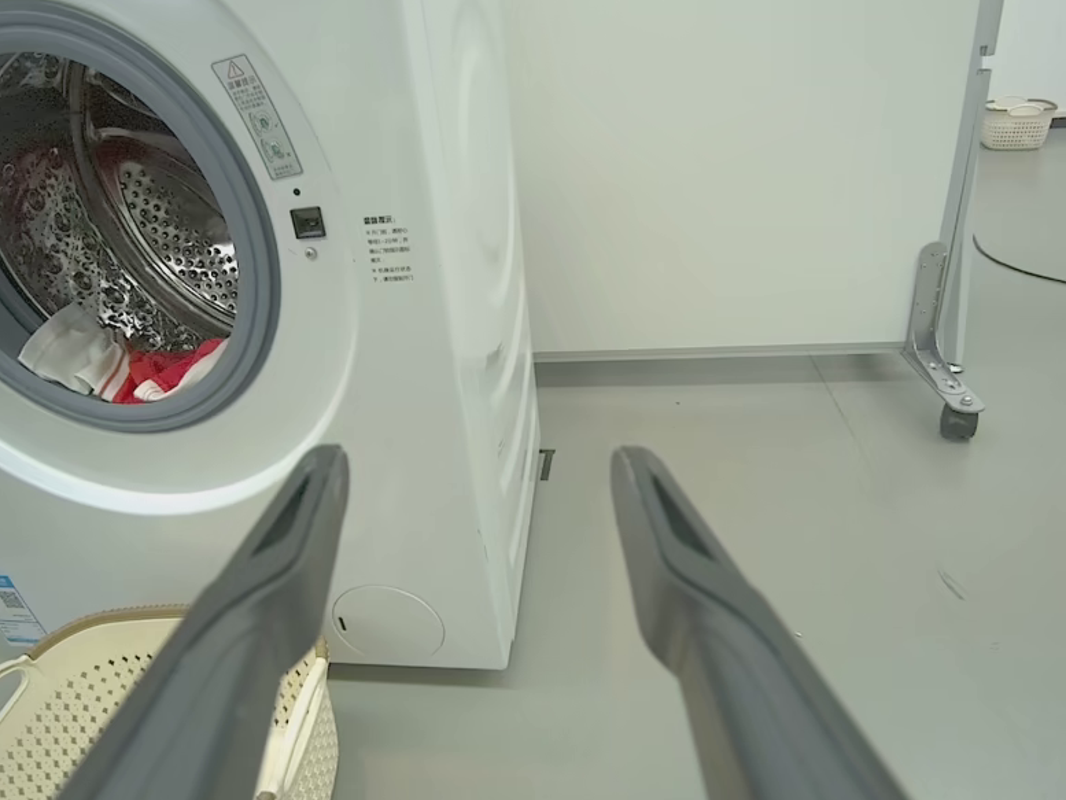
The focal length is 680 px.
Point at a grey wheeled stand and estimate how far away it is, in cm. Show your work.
Pixel: (962, 406)
Edges: (918, 268), (956, 441)
Span in pixels = √((956 - 918)² + (441 - 268)²) = 177 px
Actual span ≈ 24.1 cm
Distance = focal length × actual span / span in pixels = 680 × 24.1 / 177 = 92.6 cm
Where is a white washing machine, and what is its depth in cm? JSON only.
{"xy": [114, 45], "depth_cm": 40.5}
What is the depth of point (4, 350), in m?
0.551
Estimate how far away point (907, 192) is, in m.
0.861
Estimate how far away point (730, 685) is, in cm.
6.6
